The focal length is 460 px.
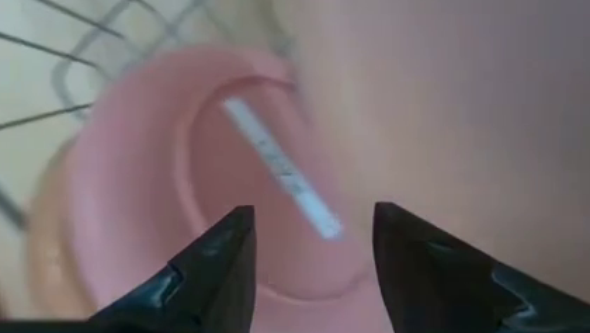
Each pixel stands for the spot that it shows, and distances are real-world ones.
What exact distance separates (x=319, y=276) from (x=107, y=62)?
0.219 m

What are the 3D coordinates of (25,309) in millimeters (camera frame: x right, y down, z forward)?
(-213, 114, 351)

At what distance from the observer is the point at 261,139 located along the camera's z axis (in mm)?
224

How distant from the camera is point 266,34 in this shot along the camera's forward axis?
31.4 centimetres

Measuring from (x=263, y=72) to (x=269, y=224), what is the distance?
3.05 inches

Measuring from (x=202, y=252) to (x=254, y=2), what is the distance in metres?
0.266

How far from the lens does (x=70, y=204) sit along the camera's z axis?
183mm

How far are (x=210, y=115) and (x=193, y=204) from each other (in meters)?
0.043

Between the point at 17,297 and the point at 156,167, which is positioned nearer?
the point at 156,167

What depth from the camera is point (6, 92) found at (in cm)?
32.4

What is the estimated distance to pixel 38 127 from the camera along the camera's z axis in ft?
1.076

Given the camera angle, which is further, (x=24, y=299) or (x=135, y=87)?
(x=24, y=299)

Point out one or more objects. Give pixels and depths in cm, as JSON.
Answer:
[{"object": "pink plate", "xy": [198, 183], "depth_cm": 20.4}]

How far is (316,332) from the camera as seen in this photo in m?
0.213

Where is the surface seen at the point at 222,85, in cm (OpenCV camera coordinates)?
(-3.6, -4.0, 22.1)

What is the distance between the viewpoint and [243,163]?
21.8 centimetres

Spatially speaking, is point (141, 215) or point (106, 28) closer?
point (141, 215)

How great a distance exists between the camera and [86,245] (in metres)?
0.180
